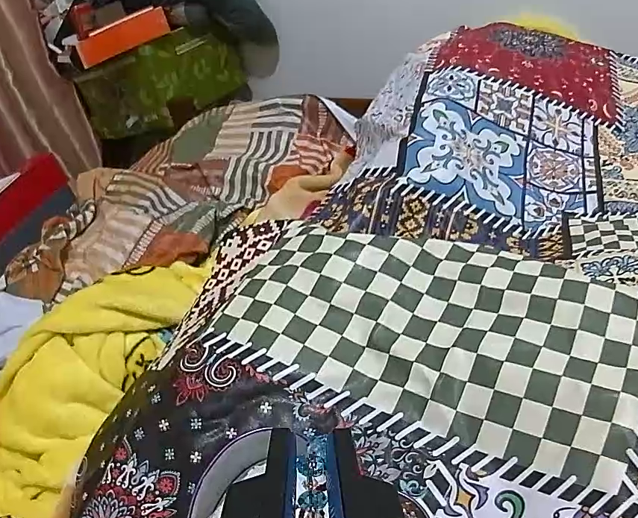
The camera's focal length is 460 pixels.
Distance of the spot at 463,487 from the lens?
Estimated at 18.2 cm.

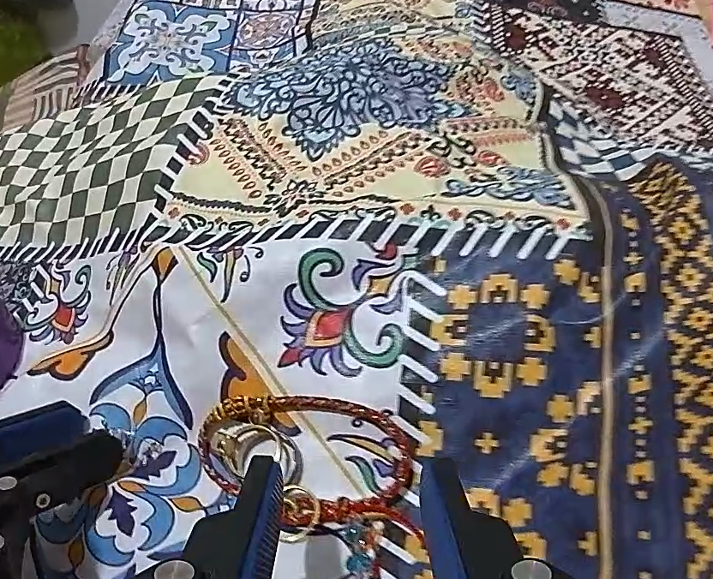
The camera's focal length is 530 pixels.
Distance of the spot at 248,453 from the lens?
Estimated at 17.0 cm.

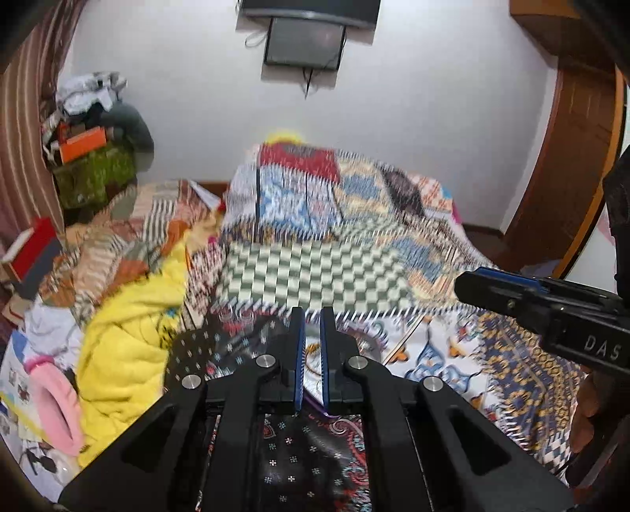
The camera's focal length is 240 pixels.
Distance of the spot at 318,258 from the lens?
Estimated at 34.9 cm.

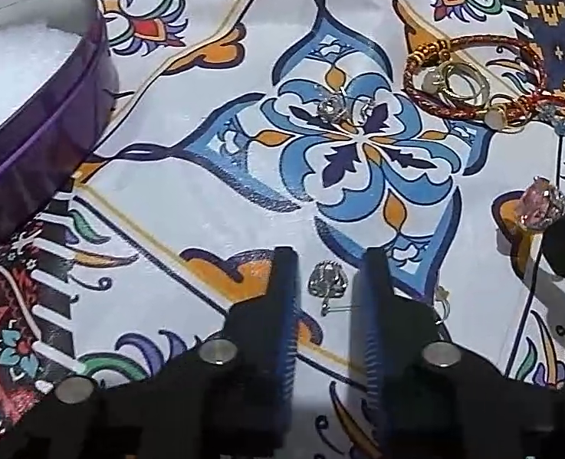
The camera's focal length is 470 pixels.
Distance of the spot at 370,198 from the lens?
Estimated at 14.1 cm.

